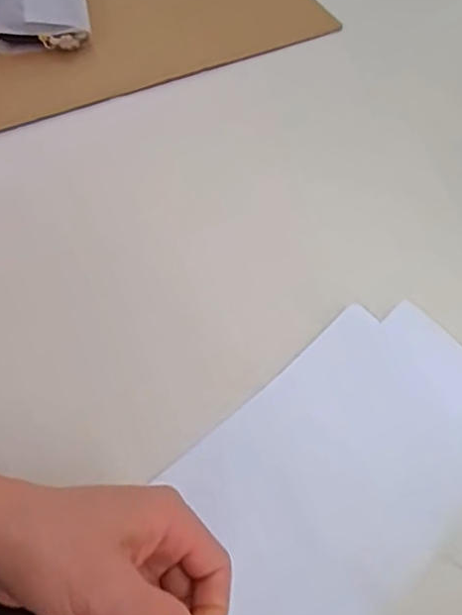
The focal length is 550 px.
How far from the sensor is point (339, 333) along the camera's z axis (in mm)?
401

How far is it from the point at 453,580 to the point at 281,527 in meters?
0.105

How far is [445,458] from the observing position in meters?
0.374

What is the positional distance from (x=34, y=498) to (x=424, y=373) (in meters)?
0.259

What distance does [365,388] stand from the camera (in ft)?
1.270

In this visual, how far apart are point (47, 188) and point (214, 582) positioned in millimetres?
435

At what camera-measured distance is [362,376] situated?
0.390m

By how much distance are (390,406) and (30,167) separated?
1.367ft

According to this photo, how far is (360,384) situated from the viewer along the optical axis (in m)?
0.388

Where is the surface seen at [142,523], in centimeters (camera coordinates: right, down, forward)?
(-3.9, 9.6, 27.3)

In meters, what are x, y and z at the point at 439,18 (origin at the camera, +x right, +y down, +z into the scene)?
(0.305, -0.422, 0.733)

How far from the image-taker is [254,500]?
1.188 ft

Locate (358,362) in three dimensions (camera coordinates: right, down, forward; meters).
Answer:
(0.091, 0.037, 0.393)

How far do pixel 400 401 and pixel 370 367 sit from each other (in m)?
0.030

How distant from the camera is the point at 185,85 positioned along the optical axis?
53.9 cm

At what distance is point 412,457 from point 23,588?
0.236 m

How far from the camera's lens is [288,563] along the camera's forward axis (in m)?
0.350

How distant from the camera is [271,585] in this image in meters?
0.345
